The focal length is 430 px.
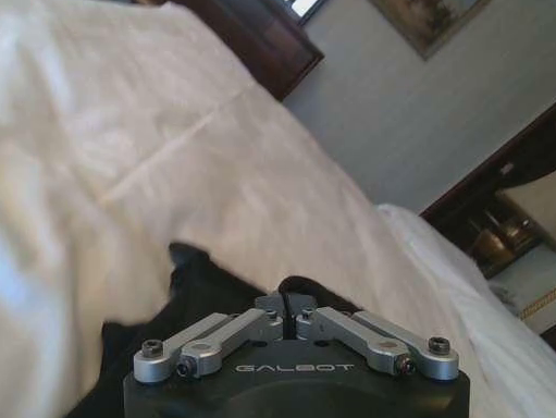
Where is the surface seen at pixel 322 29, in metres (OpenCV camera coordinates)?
(0.327, -1.319, 3.157)

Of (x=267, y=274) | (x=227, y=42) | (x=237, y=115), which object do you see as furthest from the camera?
(x=227, y=42)

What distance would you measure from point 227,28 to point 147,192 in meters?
2.656

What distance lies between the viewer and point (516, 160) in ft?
10.913

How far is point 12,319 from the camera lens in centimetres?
16.9

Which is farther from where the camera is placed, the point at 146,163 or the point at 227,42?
the point at 227,42

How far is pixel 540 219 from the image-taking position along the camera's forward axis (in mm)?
2187

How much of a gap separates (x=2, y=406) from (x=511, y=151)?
3.732 metres

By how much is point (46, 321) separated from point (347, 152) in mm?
3427

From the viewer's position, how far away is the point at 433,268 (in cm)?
125.2

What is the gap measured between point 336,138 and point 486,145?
46.72 inches

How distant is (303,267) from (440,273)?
0.822 m

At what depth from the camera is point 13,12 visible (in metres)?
0.420

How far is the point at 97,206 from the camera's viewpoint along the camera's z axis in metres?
0.282

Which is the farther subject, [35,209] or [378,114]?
[378,114]

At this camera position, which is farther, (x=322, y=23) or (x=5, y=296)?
(x=322, y=23)

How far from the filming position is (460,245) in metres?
3.468

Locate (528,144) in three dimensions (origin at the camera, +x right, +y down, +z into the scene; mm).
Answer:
(1881, -489, 3294)

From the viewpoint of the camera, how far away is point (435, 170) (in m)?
3.544

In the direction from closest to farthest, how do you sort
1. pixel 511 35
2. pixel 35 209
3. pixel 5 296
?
pixel 5 296
pixel 35 209
pixel 511 35

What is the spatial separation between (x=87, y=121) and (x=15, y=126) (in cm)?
8.7

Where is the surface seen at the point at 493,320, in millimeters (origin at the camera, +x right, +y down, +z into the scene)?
(503, 261, 1026)

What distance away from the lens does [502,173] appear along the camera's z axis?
336.0cm
